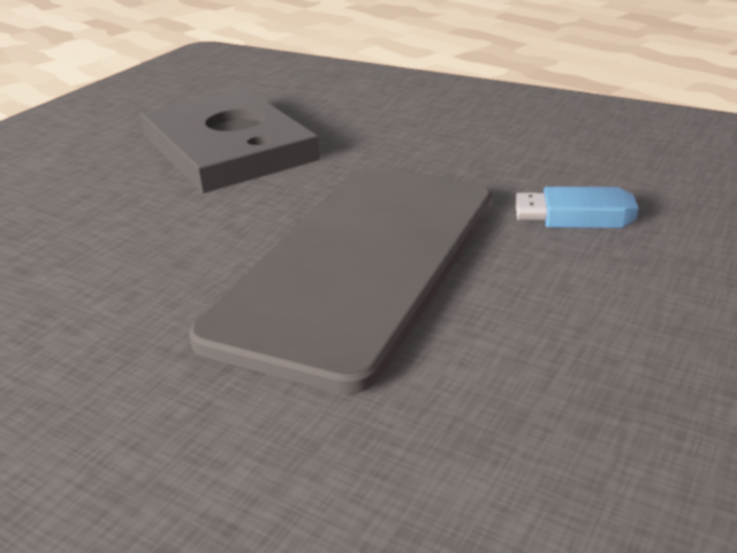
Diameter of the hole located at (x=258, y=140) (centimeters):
1.1 centimeters
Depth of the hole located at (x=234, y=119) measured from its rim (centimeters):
0.6 centimeters
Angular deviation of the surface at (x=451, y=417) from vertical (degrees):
90 degrees
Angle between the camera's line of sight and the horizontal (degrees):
33 degrees
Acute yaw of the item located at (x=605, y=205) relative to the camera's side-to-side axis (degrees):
6 degrees
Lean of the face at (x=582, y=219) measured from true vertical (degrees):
0 degrees
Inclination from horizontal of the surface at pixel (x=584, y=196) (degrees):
0 degrees
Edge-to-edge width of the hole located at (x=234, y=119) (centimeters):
3.1 centimeters
